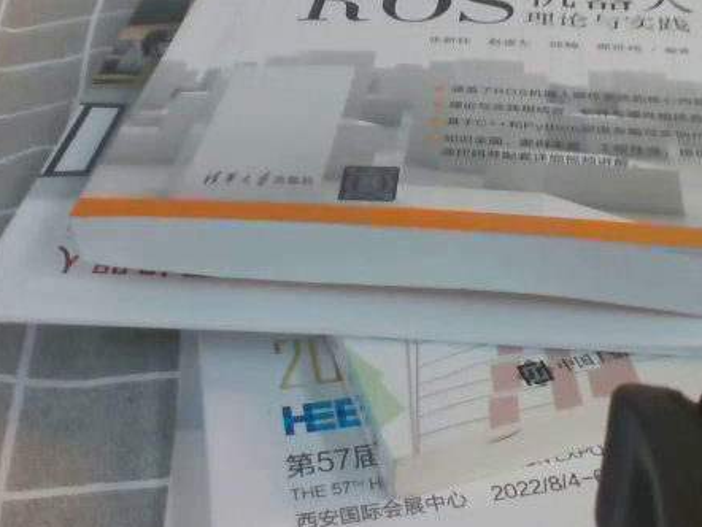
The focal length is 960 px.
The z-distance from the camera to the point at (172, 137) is 285 mm.
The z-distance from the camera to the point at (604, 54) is 301 mm.
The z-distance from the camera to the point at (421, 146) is 269 mm.
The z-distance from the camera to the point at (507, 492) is 238 mm.
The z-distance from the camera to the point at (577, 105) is 281 mm.
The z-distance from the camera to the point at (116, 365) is 298 mm.
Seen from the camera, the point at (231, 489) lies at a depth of 244 mm.
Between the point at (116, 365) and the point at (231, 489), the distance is 73 mm.
